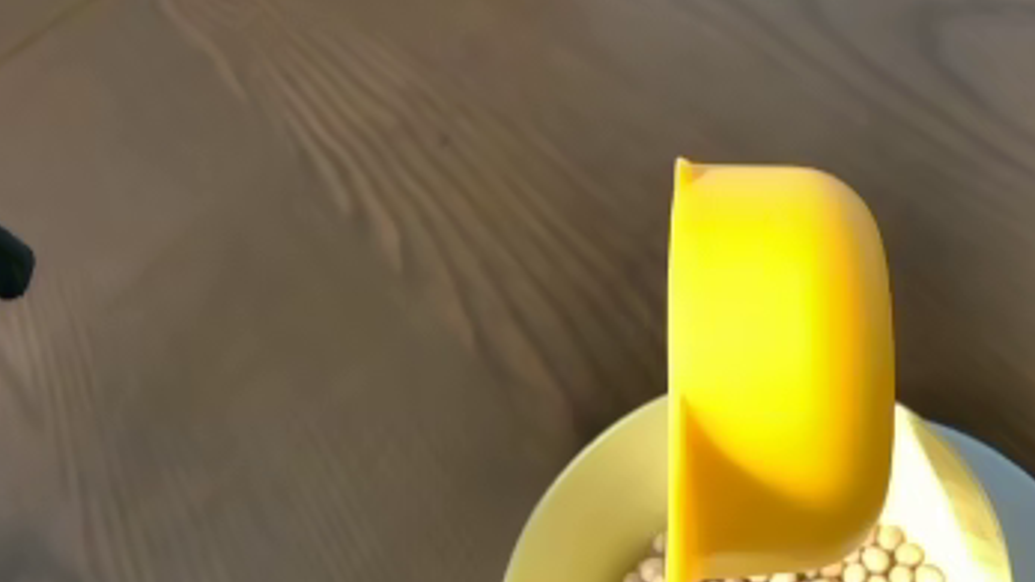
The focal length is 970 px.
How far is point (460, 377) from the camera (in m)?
0.401
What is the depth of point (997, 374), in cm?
32.3
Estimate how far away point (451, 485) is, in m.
0.371
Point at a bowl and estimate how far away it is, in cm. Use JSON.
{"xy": [598, 514], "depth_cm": 26.0}
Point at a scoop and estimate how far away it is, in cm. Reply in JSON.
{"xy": [776, 261], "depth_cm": 11.4}
